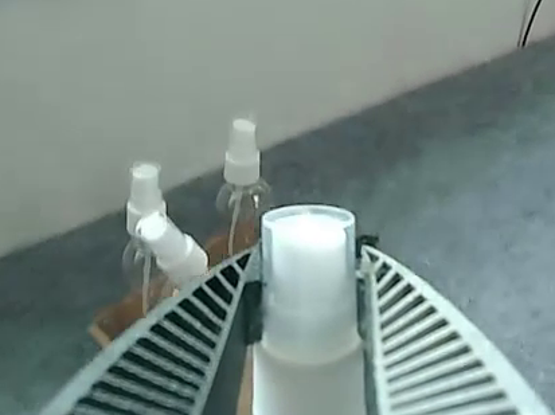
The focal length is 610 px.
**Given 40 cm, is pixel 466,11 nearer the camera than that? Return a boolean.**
false

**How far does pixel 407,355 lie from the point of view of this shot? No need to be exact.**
10 cm

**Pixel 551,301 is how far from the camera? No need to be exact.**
42 cm

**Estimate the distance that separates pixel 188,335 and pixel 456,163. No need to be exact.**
48 cm

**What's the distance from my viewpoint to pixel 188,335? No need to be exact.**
11 cm

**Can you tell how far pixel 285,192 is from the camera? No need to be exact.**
54 cm

